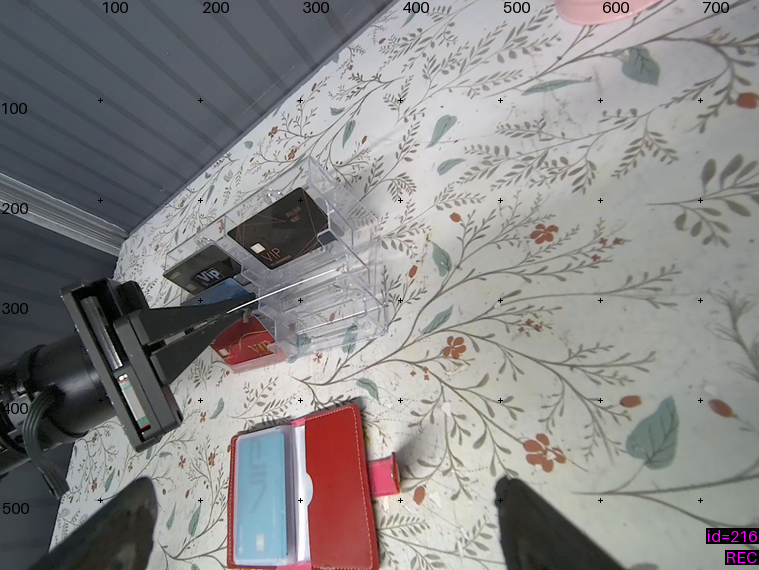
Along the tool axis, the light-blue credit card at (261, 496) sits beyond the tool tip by one hundred thirty-one millimetres.
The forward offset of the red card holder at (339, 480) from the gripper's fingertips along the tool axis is one hundred thirteen millimetres.
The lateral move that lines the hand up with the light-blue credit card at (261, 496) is fifty-four millimetres to the left.
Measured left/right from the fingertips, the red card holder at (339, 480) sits ten millimetres to the right.
